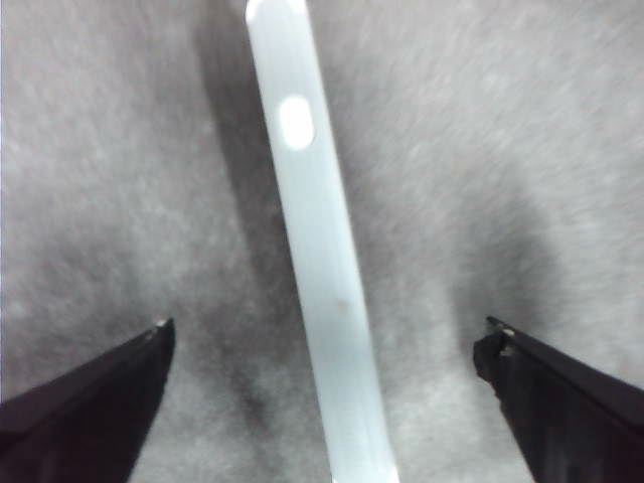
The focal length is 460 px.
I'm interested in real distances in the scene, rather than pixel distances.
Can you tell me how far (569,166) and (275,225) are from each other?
104 mm

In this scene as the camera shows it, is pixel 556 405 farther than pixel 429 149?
No

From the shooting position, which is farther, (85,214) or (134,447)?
(85,214)

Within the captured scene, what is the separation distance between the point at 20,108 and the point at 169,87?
4.9cm

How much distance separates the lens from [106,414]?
0.319 feet

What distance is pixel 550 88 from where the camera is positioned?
16.5 centimetres

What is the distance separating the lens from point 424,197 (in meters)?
0.156

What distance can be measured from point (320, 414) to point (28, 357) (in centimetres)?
9.1

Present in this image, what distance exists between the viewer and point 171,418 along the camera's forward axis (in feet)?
0.460

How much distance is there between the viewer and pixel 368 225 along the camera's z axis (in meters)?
0.153

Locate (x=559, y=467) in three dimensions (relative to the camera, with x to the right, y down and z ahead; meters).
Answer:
(0.049, 0.048, 0.098)

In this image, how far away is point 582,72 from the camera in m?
0.167

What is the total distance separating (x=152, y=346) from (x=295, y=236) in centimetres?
4.9

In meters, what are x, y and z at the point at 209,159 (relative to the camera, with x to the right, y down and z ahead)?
(-0.040, -0.028, 0.153)

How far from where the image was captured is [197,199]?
0.496ft

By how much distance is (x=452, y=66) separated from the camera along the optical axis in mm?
164

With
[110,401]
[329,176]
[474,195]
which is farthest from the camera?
[474,195]
